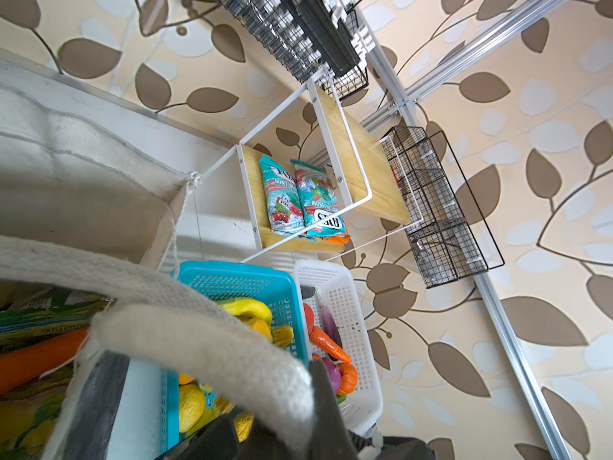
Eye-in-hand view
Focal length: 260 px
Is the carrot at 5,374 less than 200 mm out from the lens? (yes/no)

no

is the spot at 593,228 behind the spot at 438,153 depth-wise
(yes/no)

no

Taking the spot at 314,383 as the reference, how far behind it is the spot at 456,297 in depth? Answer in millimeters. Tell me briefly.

595 mm behind.

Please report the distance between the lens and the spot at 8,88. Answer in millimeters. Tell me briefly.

136 mm, roughly.

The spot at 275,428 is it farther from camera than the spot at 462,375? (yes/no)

no

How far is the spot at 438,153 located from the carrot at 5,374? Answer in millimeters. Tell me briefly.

Just about 880 mm.

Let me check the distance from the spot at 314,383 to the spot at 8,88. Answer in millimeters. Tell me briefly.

Best guess: 210 mm.

